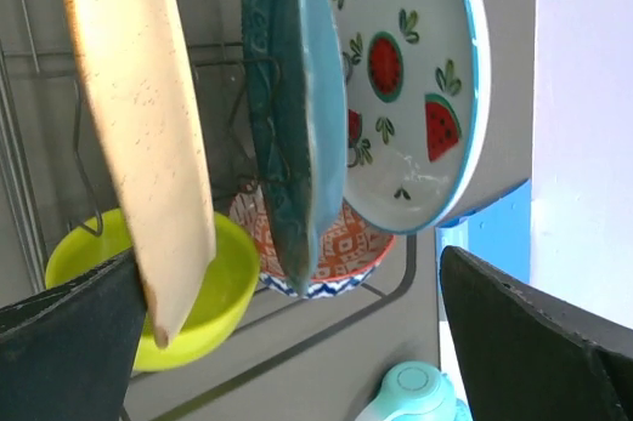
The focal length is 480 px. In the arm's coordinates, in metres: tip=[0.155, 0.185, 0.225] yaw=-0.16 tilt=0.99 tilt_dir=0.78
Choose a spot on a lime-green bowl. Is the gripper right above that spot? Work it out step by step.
Lime-green bowl: pixel (229, 284)
Where the gripper would land: (84, 189)
Offset right in the picture ≈ 0.033 m
Offset up in the picture ≈ -0.039 m
Picture right, in the arm's axes = (cos(yaw), sin(yaw)) = (cos(-0.16), sin(-0.16)) = (0.987, -0.159)
Picture up, in the arm's axes = (-sin(yaw), cos(yaw)) = (0.159, 0.987)
Move = offset right * picture right + offset up * picture up = 0.033 * (0.987, -0.159) + (-0.039) * (0.159, 0.987) = (0.026, -0.044) m
Goal = tip + move = (0.155, 0.185) + (0.026, -0.044) = (0.181, 0.141) m
Distance to move = sqrt(0.026^2 + (-0.044)^2) = 0.051 m
Lined up (within 0.02 m)? 0.051 >= 0.02, so no
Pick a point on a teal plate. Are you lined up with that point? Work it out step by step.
Teal plate: pixel (310, 193)
Where the gripper would land: (84, 189)
Offset right in the picture ≈ 0.032 m
Offset up in the picture ≈ 0.013 m
Picture right, in the arm's axes = (cos(yaw), sin(yaw)) = (cos(-0.16), sin(-0.16)) = (0.987, -0.159)
Picture up, in the arm's axes = (-sin(yaw), cos(yaw)) = (0.159, 0.987)
Move = offset right * picture right + offset up * picture up = 0.032 * (0.987, -0.159) + 0.013 * (0.159, 0.987) = (0.034, 0.008) m
Goal = tip + move = (0.155, 0.185) + (0.034, 0.008) = (0.189, 0.193) m
Distance to move = sqrt(0.034^2 + 0.008^2) = 0.035 m
Lined up (within 0.02 m)? 0.035 >= 0.02, so no
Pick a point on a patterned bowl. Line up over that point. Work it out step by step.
Patterned bowl: pixel (352, 248)
Where the gripper would land: (84, 189)
Offset right in the picture ≈ 0.152 m
Offset up in the picture ≈ -0.045 m
Picture right, in the arm's axes = (cos(yaw), sin(yaw)) = (cos(-0.16), sin(-0.16)) = (0.987, -0.159)
Picture up, in the arm's axes = (-sin(yaw), cos(yaw)) = (0.159, 0.987)
Move = offset right * picture right + offset up * picture up = 0.152 * (0.987, -0.159) + (-0.045) * (0.159, 0.987) = (0.143, -0.069) m
Goal = tip + move = (0.155, 0.185) + (0.143, -0.069) = (0.298, 0.116) m
Distance to move = sqrt(0.143^2 + (-0.069)^2) = 0.159 m
Lined up already (within 0.02 m)? 0.159 >= 0.02, so no
